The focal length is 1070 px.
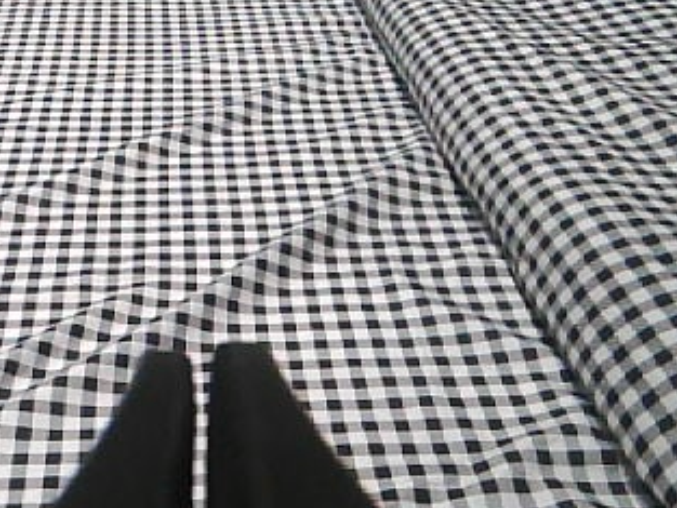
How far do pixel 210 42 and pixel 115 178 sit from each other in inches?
11.79

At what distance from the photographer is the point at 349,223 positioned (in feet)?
2.925

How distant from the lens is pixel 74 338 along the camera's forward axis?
761 mm

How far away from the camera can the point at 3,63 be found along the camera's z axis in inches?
43.79

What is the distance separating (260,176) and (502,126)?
21.3 centimetres

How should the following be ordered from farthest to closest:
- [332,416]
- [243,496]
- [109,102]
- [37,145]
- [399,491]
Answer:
[109,102]
[37,145]
[332,416]
[399,491]
[243,496]

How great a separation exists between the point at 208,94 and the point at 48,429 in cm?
47.5

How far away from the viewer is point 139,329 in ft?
2.521

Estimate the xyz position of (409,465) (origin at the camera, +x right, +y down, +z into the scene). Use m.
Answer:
(0.043, 0.132, 0.691)

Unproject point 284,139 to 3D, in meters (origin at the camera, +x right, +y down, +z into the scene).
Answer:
(-0.050, -0.107, 0.999)

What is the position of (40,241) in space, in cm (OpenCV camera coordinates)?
(-24.6, -0.9, 85.8)

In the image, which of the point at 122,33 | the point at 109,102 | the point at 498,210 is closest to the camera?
the point at 498,210

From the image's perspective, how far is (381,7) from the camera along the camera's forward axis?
3.817 ft

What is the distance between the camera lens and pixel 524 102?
0.931 meters

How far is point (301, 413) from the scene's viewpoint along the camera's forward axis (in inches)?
3.95

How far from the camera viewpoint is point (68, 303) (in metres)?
0.796

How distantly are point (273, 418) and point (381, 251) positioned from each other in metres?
0.770

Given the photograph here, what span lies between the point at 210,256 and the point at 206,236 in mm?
25

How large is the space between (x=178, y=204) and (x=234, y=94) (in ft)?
0.678

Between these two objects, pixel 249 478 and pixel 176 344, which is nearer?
pixel 249 478

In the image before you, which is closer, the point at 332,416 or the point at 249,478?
the point at 249,478

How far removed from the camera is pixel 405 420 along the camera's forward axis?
0.723 metres

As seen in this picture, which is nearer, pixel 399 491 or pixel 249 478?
pixel 249 478
